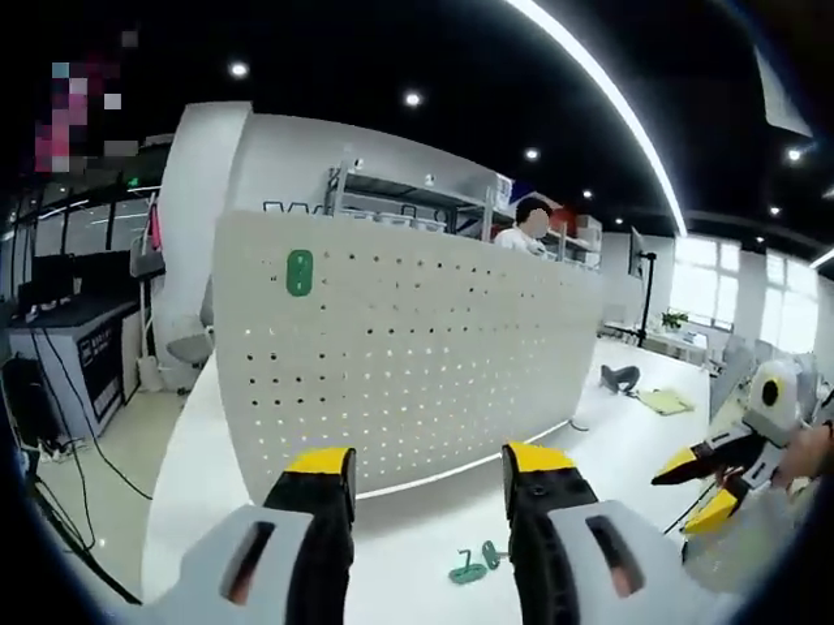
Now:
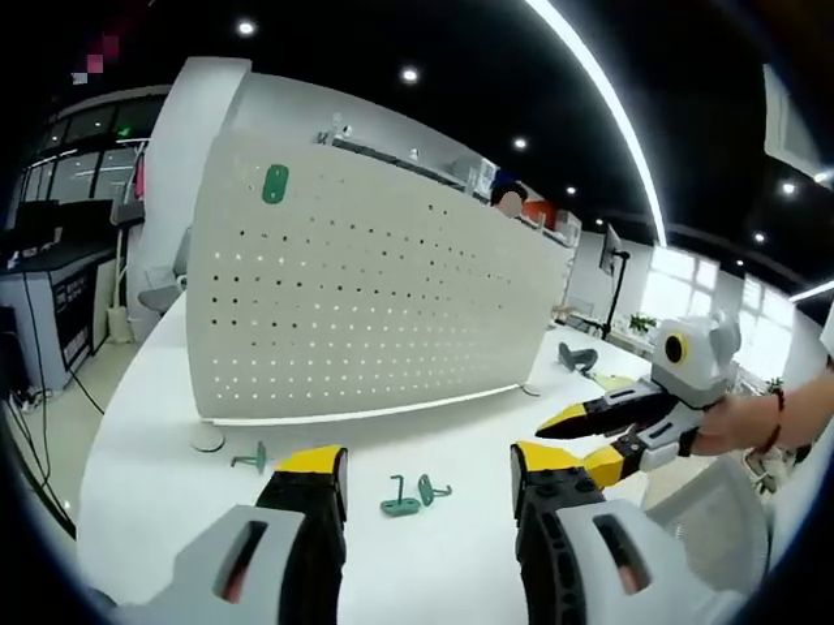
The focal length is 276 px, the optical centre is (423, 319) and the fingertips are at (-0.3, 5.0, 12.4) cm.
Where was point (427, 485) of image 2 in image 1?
[491, 550]
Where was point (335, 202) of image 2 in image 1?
[364, 279]
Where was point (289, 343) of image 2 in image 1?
[334, 415]
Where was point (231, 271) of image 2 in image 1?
[264, 349]
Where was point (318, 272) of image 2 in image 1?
[350, 343]
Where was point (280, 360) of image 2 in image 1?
[327, 432]
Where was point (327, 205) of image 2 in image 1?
[356, 283]
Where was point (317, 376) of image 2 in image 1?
[367, 444]
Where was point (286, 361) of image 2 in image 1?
[334, 433]
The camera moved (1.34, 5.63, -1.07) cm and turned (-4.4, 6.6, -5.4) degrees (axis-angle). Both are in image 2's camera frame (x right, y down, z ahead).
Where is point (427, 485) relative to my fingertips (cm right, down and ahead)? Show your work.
In image 1: (491, 550)
Lens distortion: too large to triangulate
Depth by eye ~ 28.4 cm
Right of the camera ~ 0.4 cm
Down from the camera ~ 19.7 cm
Offset = (right, down, depth) - fingertips = (0.4, 19.7, 28.4) - (-0.3, 5.0, 12.4) = (0.7, 14.7, 16.0) cm
Is that point where the fingertips would close? no
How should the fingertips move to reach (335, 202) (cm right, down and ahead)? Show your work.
In image 1: (364, 279)
Lens distortion: too large to triangulate
Depth by eye ~ 28.9 cm
Right of the camera ~ -10.3 cm
Down from the camera ~ -13.6 cm
Offset = (right, down, depth) - fingertips = (-10.3, -13.6, 28.9) - (-0.3, 5.0, 12.4) = (-10.0, -18.6, 16.5) cm
Is that point where the fingertips would close? no
